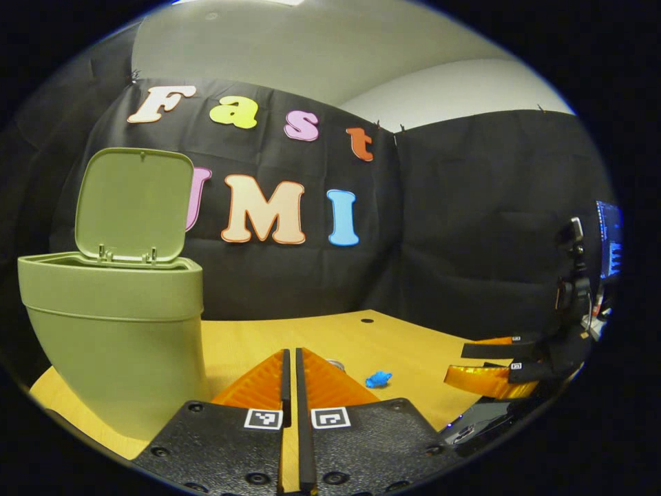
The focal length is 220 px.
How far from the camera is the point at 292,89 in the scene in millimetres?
1496

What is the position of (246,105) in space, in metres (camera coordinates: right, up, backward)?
(-0.356, 0.773, -0.757)

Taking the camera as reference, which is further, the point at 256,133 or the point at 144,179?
the point at 256,133

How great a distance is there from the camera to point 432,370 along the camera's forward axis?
388 mm

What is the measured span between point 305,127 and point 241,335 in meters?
1.023

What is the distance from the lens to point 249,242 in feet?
2.409

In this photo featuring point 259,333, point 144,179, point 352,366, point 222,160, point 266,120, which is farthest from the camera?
point 266,120

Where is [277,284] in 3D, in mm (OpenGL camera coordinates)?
(-197, -154, -782)

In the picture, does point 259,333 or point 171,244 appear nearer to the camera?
point 171,244

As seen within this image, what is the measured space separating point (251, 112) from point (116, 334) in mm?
1057

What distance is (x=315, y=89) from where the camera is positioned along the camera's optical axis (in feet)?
4.929

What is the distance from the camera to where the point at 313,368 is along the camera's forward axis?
114 millimetres

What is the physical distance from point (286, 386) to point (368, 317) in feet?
2.758

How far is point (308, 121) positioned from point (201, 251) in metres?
0.841

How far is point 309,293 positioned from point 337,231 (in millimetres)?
314

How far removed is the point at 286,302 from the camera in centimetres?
79.8

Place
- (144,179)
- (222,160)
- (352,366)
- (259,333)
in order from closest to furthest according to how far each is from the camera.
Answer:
1. (144,179)
2. (352,366)
3. (259,333)
4. (222,160)

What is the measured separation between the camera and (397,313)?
99.5 cm

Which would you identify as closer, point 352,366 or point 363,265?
point 352,366

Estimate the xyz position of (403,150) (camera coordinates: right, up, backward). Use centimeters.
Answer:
(39.7, 56.3, -98.2)

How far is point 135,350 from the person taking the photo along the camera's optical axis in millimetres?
98

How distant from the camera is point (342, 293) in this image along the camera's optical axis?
36.76 inches

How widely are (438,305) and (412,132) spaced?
96.8 centimetres
